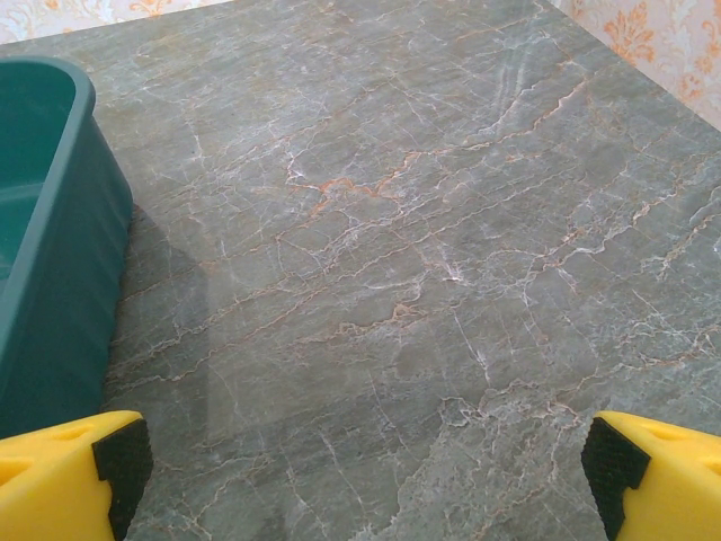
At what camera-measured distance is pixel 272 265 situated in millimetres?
197

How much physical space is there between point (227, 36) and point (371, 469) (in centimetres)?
33.2

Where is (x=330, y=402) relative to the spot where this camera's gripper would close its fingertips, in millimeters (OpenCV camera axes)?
(-13, 13, 64)

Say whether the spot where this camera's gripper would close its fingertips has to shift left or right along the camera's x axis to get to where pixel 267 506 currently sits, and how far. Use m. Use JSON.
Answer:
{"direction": "left", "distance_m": 0.031}

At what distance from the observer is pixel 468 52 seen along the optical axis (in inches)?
11.74

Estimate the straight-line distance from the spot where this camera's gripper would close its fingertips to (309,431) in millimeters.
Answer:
65

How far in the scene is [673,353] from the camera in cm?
15.9

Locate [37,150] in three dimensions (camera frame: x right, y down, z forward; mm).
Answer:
(-164, -58, 218)

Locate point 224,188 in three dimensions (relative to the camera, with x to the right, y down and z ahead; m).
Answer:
(-0.074, -0.041, 0.231)

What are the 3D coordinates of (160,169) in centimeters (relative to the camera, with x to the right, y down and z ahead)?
(-11.4, -5.4, 24.4)

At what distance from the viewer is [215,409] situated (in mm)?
158

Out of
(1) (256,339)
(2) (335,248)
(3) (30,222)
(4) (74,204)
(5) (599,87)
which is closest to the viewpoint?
(3) (30,222)

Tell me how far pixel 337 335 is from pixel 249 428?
0.047 metres

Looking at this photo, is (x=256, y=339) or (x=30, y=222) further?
(x=256, y=339)

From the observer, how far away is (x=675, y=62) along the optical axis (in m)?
0.311

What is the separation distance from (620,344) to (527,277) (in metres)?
0.042

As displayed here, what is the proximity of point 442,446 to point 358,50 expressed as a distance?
271mm

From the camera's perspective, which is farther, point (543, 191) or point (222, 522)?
point (543, 191)

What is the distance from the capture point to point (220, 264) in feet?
0.654

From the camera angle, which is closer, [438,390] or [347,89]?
[438,390]

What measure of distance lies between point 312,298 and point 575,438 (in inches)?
4.30

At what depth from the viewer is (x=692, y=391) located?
0.151 m

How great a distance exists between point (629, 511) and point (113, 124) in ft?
1.035

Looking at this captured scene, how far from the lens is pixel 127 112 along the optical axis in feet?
0.927

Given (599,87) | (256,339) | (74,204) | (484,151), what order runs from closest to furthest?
(74,204)
(256,339)
(484,151)
(599,87)

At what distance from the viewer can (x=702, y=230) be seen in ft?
0.631

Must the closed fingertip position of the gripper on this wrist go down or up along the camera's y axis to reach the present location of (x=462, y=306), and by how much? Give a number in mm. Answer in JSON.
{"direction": "up", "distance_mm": 19}
